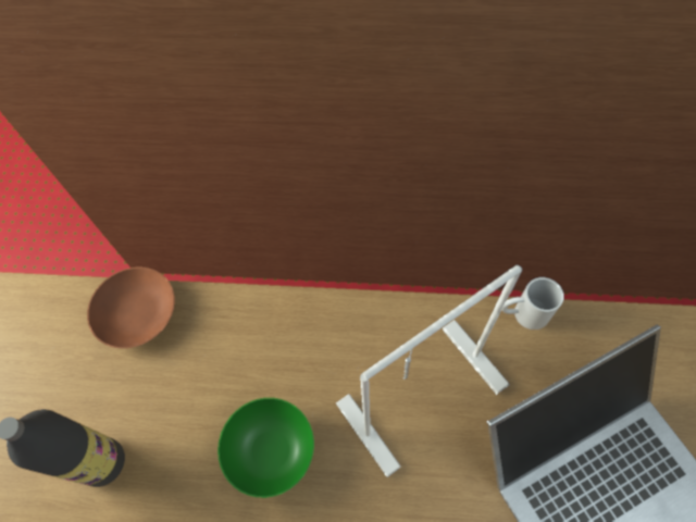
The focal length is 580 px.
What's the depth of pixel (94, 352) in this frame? That's 117.1 centimetres.
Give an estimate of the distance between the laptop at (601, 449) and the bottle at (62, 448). It's about 89.2 centimetres.
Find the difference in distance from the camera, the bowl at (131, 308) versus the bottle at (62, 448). My estimate is 34.7 centimetres.
